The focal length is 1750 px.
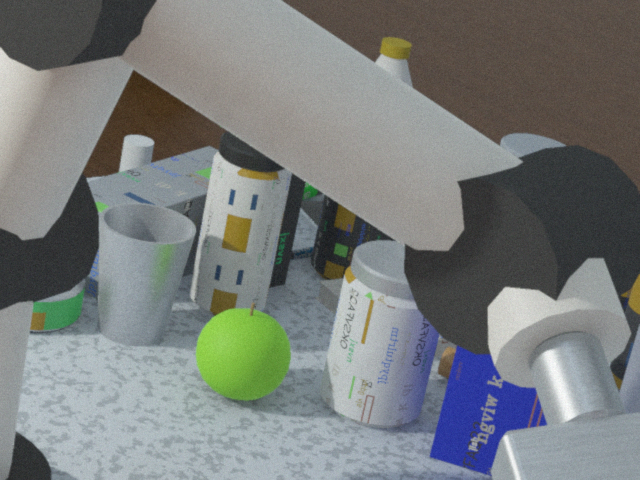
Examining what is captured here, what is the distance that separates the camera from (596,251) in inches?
37.28

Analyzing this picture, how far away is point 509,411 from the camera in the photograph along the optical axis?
50.50 inches

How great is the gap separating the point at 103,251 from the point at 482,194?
50.0 centimetres

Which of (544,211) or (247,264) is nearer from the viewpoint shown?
(544,211)

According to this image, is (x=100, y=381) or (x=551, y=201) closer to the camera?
(x=551, y=201)

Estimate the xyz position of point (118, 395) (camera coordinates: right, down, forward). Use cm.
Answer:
(-15.1, 11.6, 131.0)

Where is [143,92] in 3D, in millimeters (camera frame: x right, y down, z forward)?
(-457, -382, 4531)

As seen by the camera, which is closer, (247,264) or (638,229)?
(638,229)

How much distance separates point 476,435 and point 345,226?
30.1cm

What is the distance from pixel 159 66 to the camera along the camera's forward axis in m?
0.933

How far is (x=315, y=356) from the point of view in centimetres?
142.9

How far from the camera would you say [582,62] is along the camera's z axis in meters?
5.567

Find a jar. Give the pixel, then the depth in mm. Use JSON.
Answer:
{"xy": [378, 342], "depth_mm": 1305}

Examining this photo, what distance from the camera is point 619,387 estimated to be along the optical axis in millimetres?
1468

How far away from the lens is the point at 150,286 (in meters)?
1.358

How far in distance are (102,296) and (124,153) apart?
27.3cm

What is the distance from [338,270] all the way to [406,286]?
0.268m

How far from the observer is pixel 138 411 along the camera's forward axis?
4.245ft
